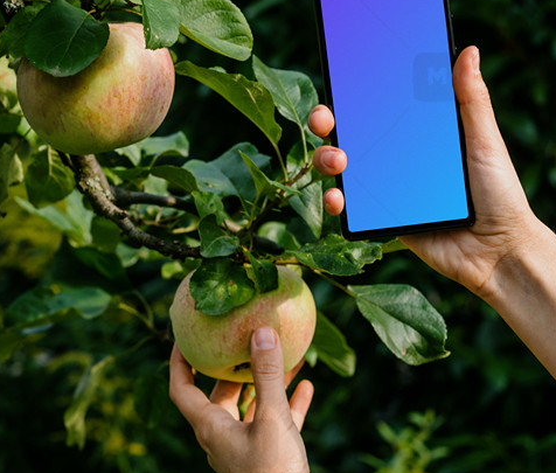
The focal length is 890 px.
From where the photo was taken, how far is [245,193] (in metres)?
0.70

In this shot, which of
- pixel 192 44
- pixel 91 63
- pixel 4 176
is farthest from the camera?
pixel 192 44

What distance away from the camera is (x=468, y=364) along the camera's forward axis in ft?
4.83

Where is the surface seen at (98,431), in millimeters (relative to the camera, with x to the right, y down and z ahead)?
(-301, 331, 1536)

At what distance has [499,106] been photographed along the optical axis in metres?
1.43

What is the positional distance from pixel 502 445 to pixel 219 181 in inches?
37.3

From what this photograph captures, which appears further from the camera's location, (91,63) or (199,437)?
(199,437)

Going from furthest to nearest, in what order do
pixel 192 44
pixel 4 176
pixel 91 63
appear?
pixel 192 44 > pixel 4 176 > pixel 91 63

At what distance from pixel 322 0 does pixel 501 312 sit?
1.01ft

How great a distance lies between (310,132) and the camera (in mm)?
710

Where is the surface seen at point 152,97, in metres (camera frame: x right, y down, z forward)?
(-0.08, -0.09, 0.60)

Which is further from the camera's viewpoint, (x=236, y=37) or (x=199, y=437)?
(x=199, y=437)

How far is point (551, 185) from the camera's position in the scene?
1454 mm

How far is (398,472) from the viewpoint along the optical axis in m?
1.32

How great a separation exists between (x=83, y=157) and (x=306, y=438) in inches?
42.6

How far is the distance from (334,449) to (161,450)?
320mm

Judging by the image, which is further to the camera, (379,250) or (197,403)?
(197,403)

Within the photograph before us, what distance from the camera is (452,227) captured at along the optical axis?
759 mm

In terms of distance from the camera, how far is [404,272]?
1459 mm

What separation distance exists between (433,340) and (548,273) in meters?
0.15

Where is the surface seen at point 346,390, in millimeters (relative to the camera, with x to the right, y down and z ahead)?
(121, 274, 1569)

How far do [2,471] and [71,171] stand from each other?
3.97ft

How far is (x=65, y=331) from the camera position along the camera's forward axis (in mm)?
1684
